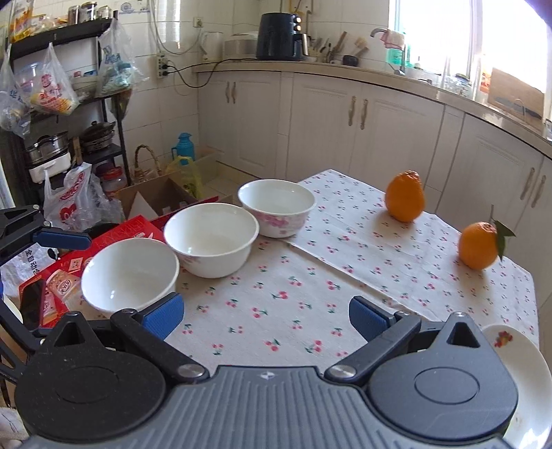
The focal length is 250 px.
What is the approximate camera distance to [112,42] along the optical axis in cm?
75.7

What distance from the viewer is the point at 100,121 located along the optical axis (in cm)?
123.0

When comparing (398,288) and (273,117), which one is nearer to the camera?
(398,288)

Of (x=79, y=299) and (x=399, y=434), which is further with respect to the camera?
(x=79, y=299)

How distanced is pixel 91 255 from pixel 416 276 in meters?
0.683

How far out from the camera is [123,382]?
0.046 m

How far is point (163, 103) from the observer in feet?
4.940

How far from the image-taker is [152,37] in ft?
3.830

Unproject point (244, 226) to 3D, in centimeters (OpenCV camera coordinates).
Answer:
(-2.9, -1.3, 33.0)

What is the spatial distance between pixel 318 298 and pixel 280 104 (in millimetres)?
1250

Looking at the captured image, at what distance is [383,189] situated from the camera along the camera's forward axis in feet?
3.586

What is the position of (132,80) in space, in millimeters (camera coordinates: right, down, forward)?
(-630, -731, 915)

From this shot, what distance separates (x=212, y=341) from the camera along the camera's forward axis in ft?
0.788

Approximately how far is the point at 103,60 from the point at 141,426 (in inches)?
54.15

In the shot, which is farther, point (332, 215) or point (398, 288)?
point (332, 215)

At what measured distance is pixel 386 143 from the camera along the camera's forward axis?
984 mm

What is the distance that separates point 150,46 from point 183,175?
96.2cm

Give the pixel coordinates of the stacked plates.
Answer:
(528, 380)
